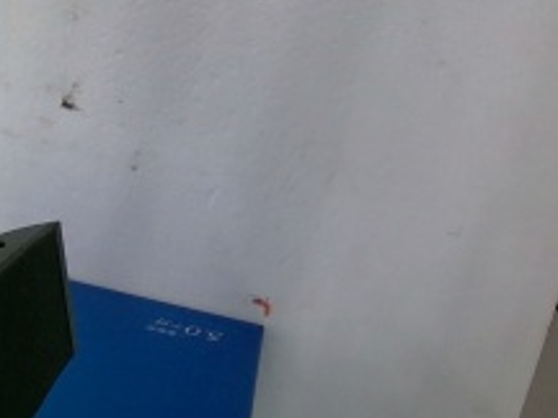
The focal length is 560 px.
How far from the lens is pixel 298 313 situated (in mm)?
284

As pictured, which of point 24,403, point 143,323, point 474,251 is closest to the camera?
point 24,403

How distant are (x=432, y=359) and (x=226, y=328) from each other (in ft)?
0.355

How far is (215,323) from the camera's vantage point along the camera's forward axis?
272 mm

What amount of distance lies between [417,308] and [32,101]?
21.4 centimetres

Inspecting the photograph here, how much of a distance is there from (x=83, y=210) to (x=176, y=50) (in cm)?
9.0

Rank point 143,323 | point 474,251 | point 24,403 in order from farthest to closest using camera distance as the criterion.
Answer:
point 474,251, point 143,323, point 24,403

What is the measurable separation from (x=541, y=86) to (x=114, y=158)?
20.6cm

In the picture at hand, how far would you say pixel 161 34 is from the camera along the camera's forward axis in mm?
265

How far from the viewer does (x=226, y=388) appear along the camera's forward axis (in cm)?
21.6

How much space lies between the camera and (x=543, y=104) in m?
0.265

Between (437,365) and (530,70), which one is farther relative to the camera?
(437,365)

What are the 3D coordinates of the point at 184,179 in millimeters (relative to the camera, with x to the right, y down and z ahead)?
(-46, -14, 275)

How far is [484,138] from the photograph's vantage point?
268 millimetres

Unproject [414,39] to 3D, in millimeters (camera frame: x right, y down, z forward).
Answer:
(63, -79, 263)

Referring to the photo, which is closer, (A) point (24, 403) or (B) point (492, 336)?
(A) point (24, 403)

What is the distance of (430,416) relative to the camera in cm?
29.0

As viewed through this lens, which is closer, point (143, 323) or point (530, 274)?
point (143, 323)

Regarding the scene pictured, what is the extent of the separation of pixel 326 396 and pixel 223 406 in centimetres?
10.2

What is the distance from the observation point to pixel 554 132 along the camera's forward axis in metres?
0.267

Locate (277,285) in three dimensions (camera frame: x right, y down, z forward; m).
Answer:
(-0.001, 0.039, 0.282)

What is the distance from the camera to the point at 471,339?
0.283 meters

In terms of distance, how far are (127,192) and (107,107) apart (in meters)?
0.042
